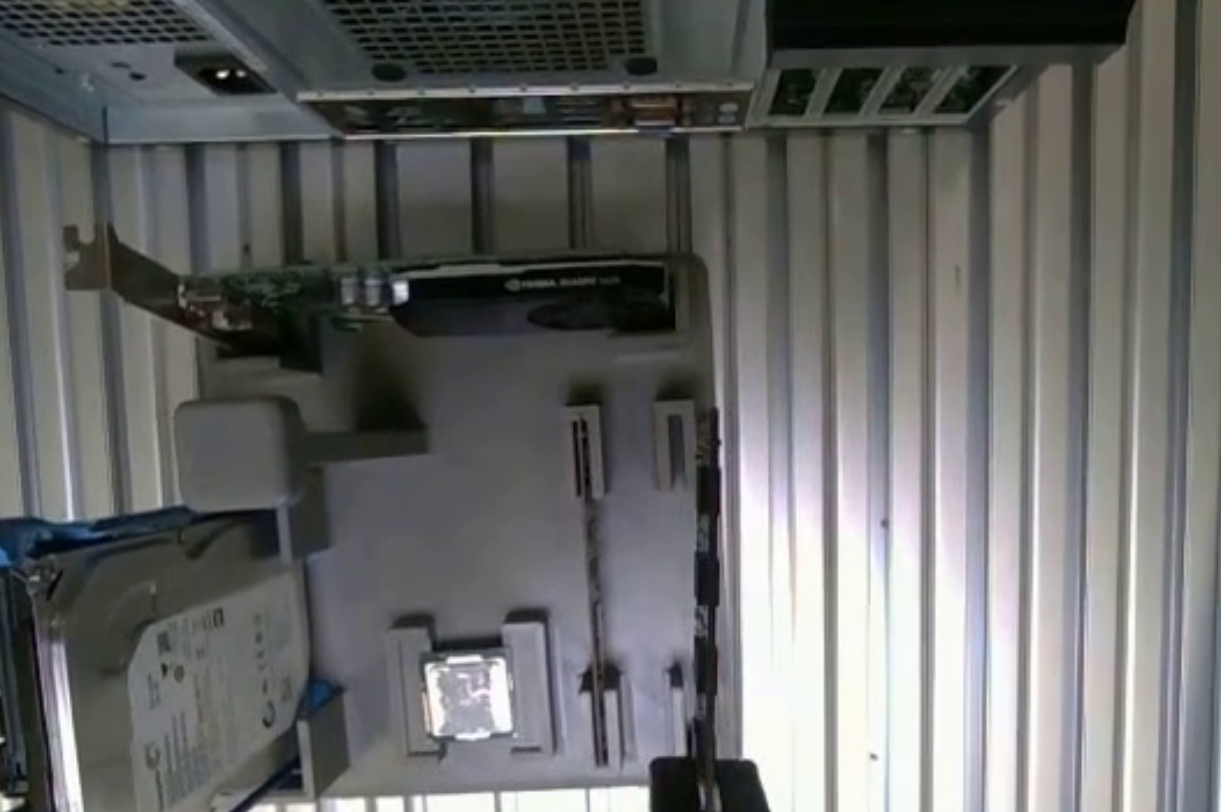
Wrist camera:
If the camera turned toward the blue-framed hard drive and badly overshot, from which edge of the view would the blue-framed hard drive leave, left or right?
right

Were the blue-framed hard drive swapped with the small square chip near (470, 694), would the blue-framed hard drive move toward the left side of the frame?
no

